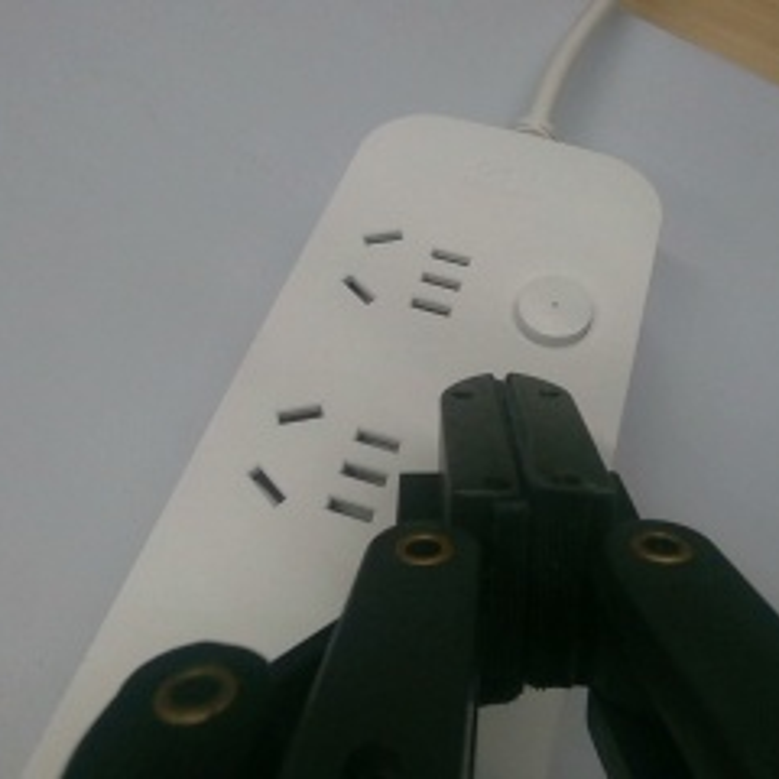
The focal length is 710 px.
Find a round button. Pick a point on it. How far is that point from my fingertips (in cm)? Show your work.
Where the fingertips would meet: at (480, 430), depth ≈ 11.2 cm
Round button: at (556, 309), depth ≈ 13.1 cm
Forward = object depth - fingertip depth = 13.1 - 11.2 = 1.9 cm
Right of the fingertips ≈ 1.6 cm
Down from the fingertips ≈ -2.1 cm
Total distance = √(forward² + right² + down²) = √(1.9² + 1.6² + (-2.1)²) = 3.3 cm
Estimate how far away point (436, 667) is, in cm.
5.5
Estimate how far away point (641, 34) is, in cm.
22.6
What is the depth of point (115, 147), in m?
0.196
